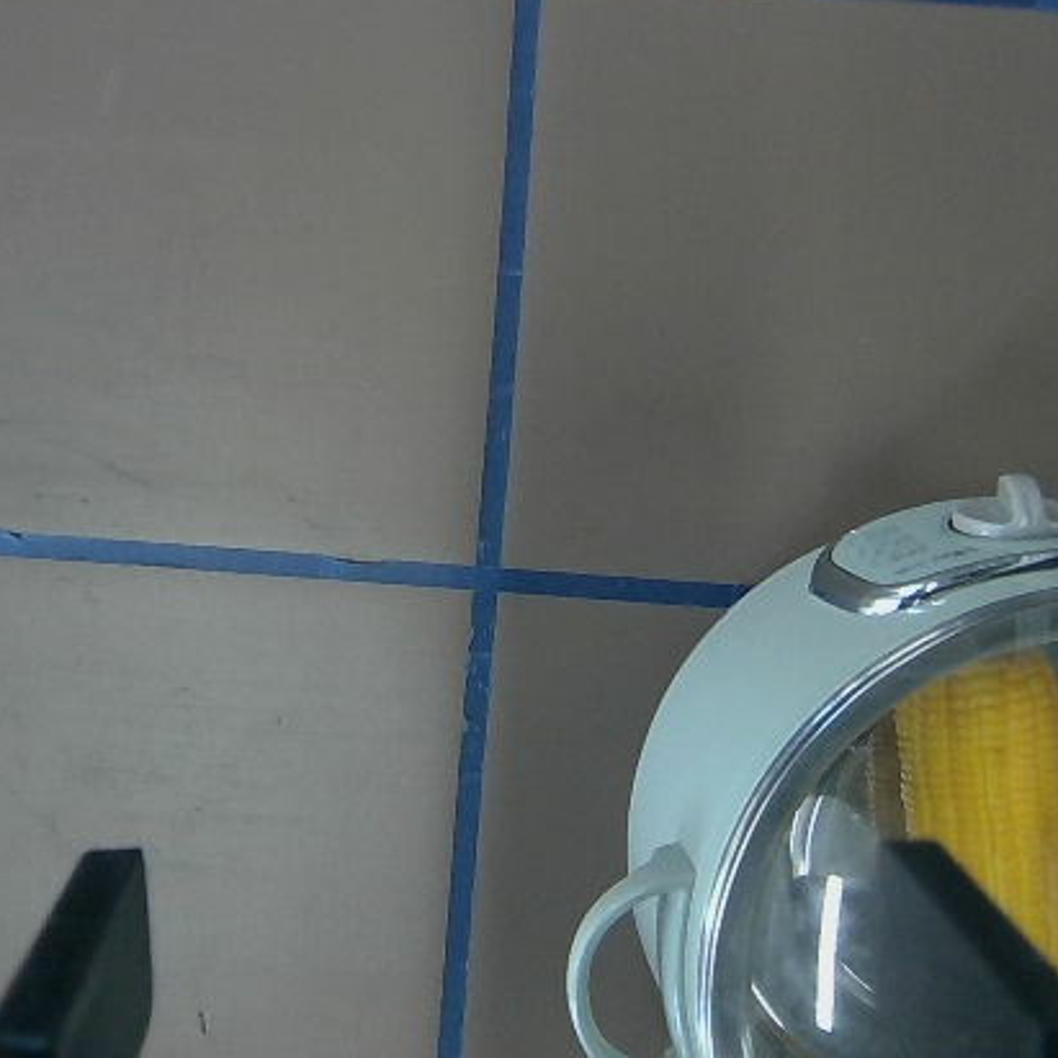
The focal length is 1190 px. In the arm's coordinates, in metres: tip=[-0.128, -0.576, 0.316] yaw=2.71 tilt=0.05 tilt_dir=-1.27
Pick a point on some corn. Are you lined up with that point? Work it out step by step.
Corn: pixel (982, 734)
Where the gripper would land: (468, 537)
Offset right in the picture ≈ 0.161 m
Offset up in the picture ≈ -0.050 m
Picture right, in the arm's axes = (cos(yaw), sin(yaw)) = (cos(2.71), sin(2.71)) = (-0.908, 0.418)
Picture up, in the arm's axes = (-sin(yaw), cos(yaw)) = (-0.418, -0.908)
Move = offset right × picture right + offset up × picture up = 0.161 × (-0.908, 0.418) + (-0.050) × (-0.418, -0.908) = (-0.125, 0.113) m
Target = tip + move = (-0.128, -0.576) + (-0.125, 0.113) = (-0.253, -0.463) m
Length of the move = √((-0.125)² + 0.113²) = 0.169 m
Lined up (within 0.02 m)? 0.169 ≥ 0.02, so no
